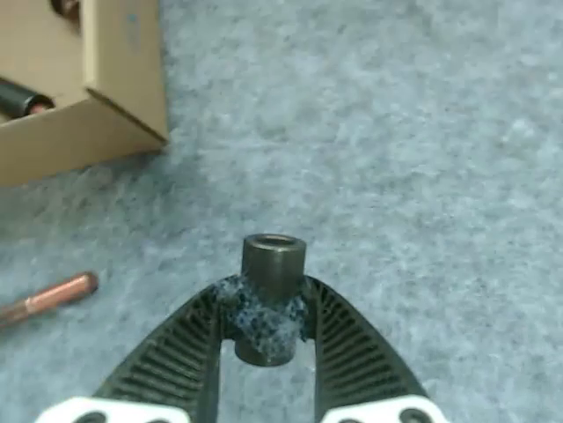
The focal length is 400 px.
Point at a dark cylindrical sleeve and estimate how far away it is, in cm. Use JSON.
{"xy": [274, 256], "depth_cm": 10.4}
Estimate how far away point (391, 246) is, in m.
0.157
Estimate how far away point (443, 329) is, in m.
0.147
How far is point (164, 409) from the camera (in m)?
0.074
